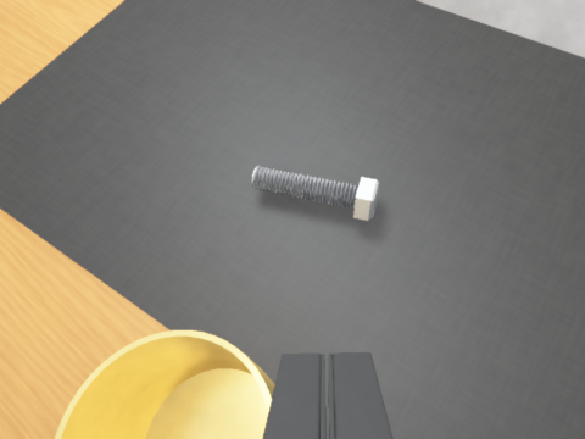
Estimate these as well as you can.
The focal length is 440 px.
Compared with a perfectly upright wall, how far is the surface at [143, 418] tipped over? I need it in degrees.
About 6 degrees.
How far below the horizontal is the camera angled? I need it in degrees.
About 61 degrees.
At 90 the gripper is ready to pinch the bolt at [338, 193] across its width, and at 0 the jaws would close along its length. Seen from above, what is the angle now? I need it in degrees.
About 16 degrees.
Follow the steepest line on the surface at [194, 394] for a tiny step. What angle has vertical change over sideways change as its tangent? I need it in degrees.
About 0 degrees.
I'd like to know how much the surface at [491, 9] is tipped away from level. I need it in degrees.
About 90 degrees.
